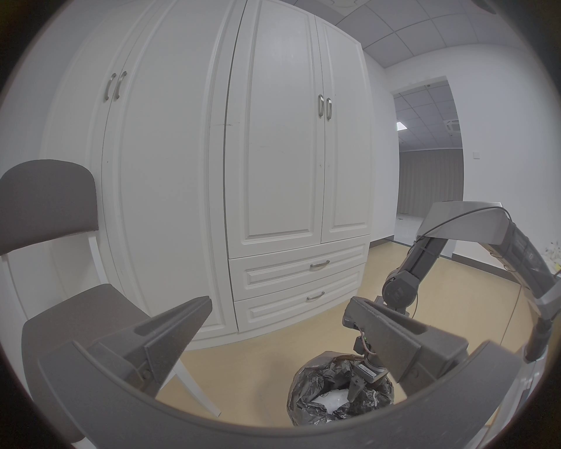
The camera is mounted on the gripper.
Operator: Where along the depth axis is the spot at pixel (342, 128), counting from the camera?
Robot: 23.7 inches
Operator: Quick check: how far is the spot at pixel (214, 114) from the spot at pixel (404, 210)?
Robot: 268.5 inches
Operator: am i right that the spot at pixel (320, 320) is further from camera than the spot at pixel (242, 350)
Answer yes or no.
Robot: Yes
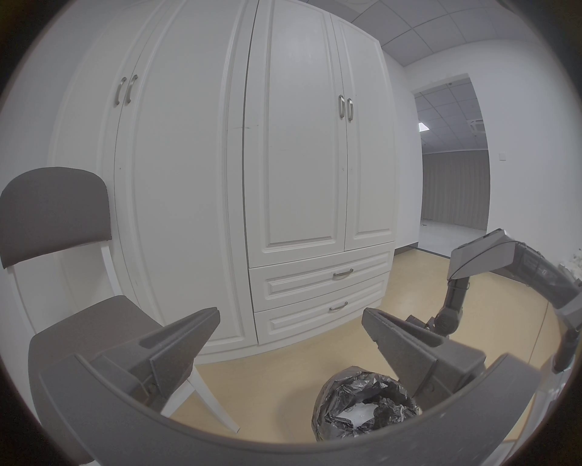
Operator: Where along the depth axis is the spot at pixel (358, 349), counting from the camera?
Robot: 23.8 inches
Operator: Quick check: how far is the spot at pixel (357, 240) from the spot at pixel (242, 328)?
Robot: 23.8 inches
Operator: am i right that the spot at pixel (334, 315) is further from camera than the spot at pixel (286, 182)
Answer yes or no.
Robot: Yes
